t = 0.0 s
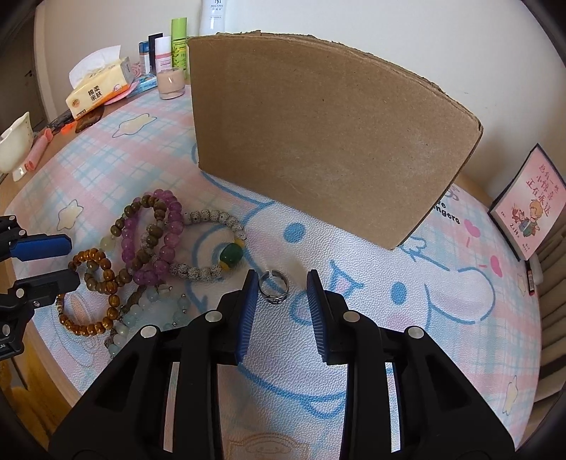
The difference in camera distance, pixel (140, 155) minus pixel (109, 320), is ten centimetres.
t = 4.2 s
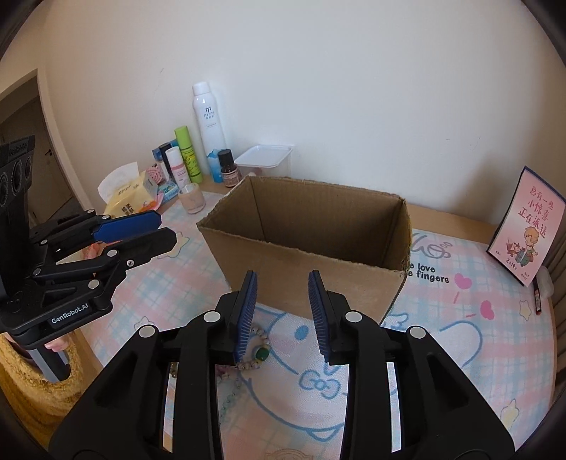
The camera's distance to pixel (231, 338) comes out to seven centimetres.
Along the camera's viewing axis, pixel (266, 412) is sixteen centimetres out.
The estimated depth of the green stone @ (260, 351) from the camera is twenty-one centimetres.
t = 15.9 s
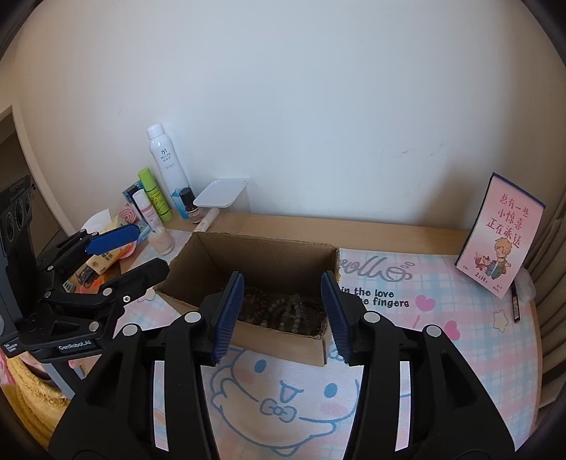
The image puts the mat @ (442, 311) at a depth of twenty-three centimetres.
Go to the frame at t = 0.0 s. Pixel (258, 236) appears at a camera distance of fifteen centimetres.
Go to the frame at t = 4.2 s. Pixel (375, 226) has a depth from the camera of twenty-two centimetres.
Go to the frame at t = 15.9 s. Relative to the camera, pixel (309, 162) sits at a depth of thirty-seven centimetres.
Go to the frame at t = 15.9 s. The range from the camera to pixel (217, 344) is seven centimetres.
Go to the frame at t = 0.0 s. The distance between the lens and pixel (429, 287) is fifteen centimetres.
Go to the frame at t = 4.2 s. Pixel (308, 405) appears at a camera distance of sixteen centimetres.
